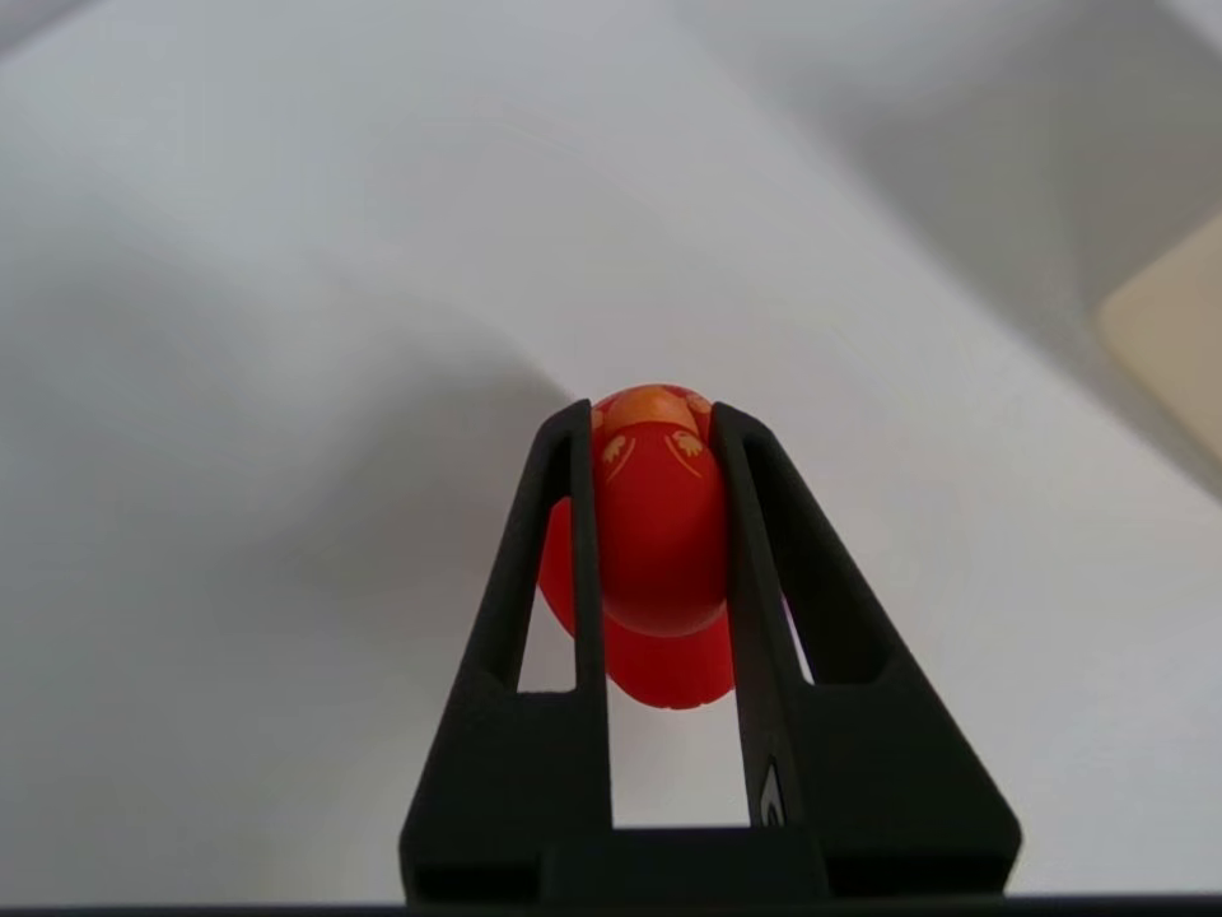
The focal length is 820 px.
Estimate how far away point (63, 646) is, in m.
0.167
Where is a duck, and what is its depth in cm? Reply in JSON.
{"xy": [658, 535], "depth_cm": 11.4}
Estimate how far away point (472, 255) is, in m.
0.203
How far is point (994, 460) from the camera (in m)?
0.199
